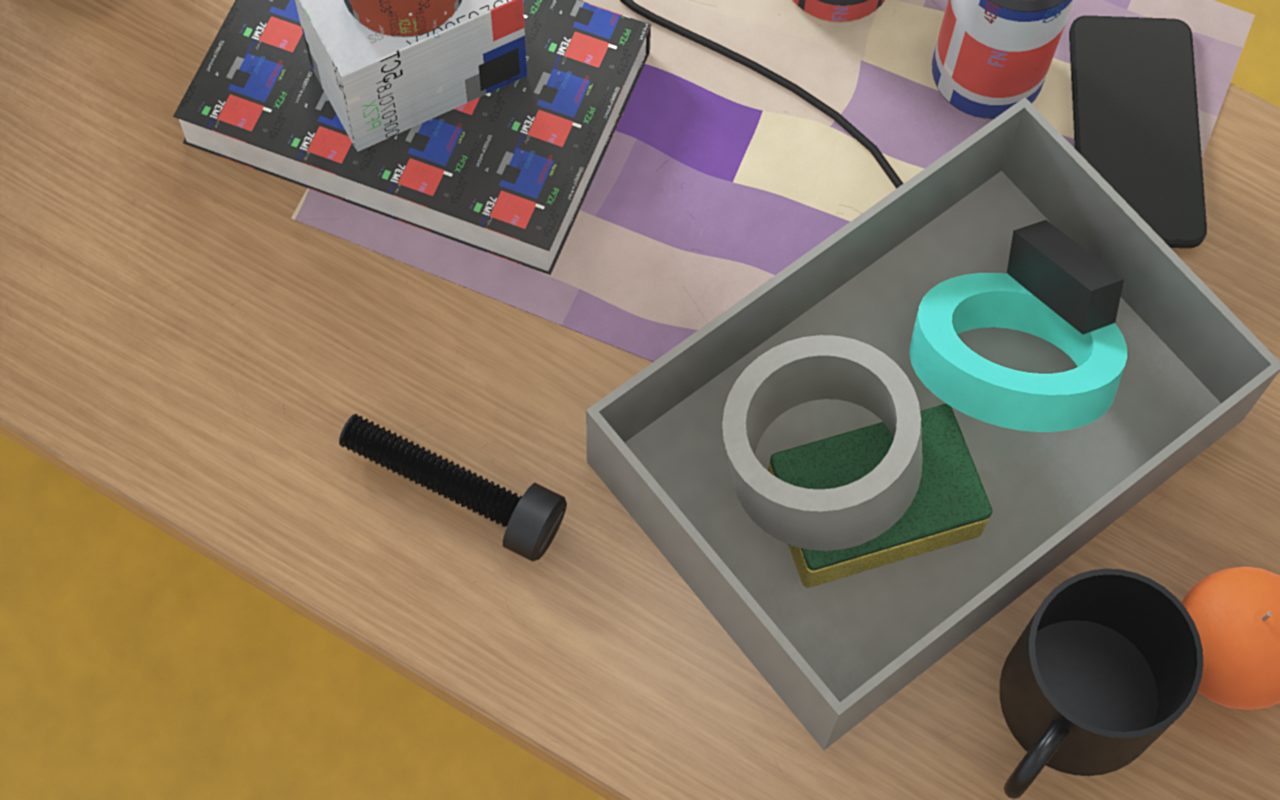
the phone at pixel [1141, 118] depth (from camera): 49.0 inches
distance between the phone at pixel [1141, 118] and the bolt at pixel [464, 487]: 17.6 inches
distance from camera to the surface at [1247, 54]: 80.5 inches
